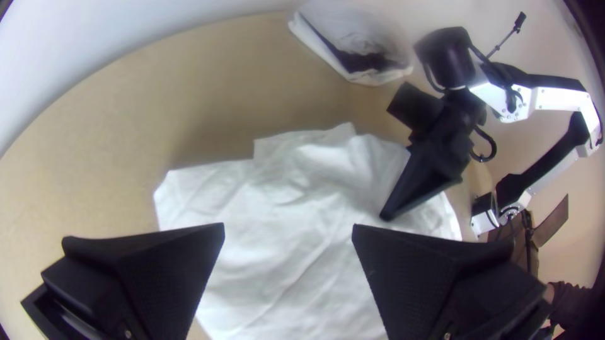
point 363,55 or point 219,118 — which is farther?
point 363,55

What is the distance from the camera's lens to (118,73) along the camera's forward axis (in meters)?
0.228

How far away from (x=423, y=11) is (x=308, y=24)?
107.9cm

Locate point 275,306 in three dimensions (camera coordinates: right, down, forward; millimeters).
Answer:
(-11, 125, 178)

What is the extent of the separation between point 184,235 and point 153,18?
570 millimetres

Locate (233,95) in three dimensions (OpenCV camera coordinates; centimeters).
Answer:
(-7.1, -10.5, 26.9)

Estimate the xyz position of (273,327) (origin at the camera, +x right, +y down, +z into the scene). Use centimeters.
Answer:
(-1.3, 14.4, 16.7)

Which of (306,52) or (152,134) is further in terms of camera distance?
(306,52)

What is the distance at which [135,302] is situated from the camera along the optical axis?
41mm

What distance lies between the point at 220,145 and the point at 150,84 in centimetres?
14.5

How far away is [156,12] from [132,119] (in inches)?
14.77

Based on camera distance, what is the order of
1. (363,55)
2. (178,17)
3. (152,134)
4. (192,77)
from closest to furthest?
(152,134) → (192,77) → (363,55) → (178,17)

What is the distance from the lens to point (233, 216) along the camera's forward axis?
19.8 cm

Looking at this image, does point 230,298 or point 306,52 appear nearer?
point 230,298

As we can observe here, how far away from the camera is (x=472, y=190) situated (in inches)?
15.20

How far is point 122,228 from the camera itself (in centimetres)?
16.4

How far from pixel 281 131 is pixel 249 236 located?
136mm

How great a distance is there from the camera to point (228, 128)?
9.70 inches

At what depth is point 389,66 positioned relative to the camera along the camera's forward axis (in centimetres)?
39.1

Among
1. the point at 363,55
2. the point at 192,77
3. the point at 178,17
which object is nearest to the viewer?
the point at 192,77

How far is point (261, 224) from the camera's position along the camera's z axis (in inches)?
8.03

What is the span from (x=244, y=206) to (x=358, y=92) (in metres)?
0.291

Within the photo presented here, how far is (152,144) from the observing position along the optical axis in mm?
209
